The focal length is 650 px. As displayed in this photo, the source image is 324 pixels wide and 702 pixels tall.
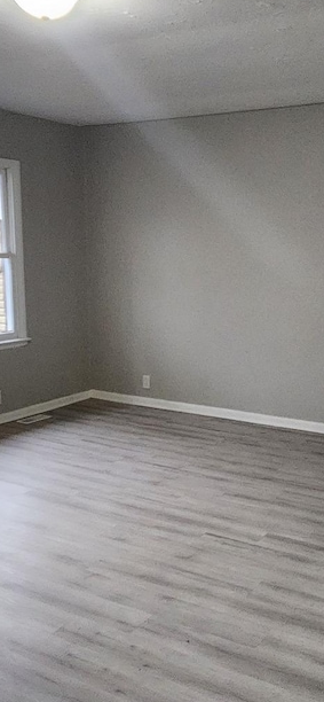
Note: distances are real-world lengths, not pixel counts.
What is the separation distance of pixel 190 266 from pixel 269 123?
1280mm

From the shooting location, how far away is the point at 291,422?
201 inches

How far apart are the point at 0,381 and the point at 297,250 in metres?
2.60

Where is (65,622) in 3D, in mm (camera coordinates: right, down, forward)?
(-360, 1042, 2521)

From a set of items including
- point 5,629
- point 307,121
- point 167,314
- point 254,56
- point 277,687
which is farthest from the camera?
point 167,314

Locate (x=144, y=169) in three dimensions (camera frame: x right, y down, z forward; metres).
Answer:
(-0.12, -1.52, 5.62)

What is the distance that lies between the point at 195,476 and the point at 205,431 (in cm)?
102

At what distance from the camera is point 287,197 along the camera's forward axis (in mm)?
4893

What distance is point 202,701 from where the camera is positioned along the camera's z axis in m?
2.04

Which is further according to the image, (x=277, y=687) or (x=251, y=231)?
(x=251, y=231)

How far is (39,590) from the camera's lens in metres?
2.78

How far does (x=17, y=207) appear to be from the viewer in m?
5.44

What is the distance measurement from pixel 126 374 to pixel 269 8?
3.71 metres

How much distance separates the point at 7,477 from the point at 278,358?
2.22m

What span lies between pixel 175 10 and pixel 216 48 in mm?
603

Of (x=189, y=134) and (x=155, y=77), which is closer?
(x=155, y=77)

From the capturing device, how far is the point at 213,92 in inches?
176

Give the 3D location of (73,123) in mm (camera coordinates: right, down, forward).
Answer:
(-732, -1953, 5847)

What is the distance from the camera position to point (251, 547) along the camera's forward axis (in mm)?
3070

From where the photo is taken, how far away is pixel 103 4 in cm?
288

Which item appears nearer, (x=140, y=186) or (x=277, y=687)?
(x=277, y=687)

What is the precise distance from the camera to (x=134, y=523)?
339cm

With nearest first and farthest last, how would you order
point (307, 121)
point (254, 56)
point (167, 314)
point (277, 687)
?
point (277, 687) < point (254, 56) < point (307, 121) < point (167, 314)
